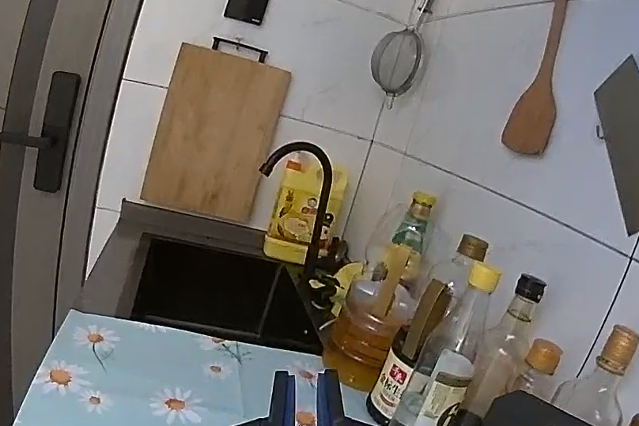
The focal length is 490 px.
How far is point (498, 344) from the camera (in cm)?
50.1
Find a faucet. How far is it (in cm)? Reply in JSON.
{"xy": [289, 147], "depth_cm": 90.9}
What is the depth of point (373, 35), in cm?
104.1
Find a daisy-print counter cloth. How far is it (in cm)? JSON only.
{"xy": [127, 404], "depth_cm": 49.0}
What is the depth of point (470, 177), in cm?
71.8
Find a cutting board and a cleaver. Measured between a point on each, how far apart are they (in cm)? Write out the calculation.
Cutting board: pixel (224, 100), depth: about 101.4 cm
Cleaver: pixel (632, 136), depth: about 40.8 cm
Difference across the image: about 56.2 cm
Depth difference = 101.4 - 40.8 = 60.6 cm
Straight-line distance = sqrt(difference across the image^2 + depth difference^2) = sqrt(56.2^2 + 60.6^2) = 82.6 cm
